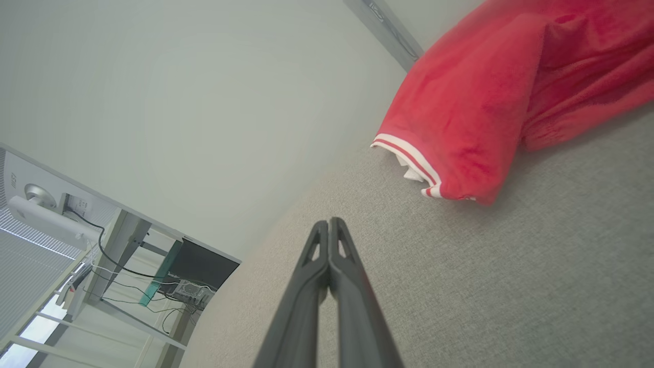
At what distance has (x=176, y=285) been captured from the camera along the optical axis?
138.9 cm

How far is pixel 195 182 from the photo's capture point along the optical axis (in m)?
0.869

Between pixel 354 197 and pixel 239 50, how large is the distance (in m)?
0.578

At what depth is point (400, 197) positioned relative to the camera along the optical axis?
0.272m

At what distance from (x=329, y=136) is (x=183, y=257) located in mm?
1177

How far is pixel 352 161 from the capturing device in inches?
16.69

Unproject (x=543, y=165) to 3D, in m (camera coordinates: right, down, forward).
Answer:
(0.157, -0.028, 0.178)

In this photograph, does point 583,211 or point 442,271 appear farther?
point 442,271

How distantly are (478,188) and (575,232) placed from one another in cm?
5.9

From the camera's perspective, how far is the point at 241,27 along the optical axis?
63.4cm

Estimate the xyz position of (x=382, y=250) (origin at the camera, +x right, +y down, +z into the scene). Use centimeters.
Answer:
(5.6, 4.6, 25.3)

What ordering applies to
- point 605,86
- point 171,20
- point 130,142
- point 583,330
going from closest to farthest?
point 583,330, point 605,86, point 171,20, point 130,142

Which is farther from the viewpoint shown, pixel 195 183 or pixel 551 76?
pixel 195 183

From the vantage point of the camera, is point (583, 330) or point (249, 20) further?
point (249, 20)

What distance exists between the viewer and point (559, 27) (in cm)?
14.5

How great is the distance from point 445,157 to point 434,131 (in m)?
0.029

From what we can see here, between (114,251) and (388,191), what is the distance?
1.273 meters

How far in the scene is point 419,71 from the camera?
0.258 meters

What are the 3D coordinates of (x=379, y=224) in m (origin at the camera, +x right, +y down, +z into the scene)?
(0.057, 0.022, 0.274)

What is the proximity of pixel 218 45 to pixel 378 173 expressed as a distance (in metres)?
0.609

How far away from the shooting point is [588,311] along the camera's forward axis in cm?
12.5

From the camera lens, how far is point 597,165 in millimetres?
152

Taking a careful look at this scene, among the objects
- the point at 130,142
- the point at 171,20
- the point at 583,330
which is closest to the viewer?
the point at 583,330
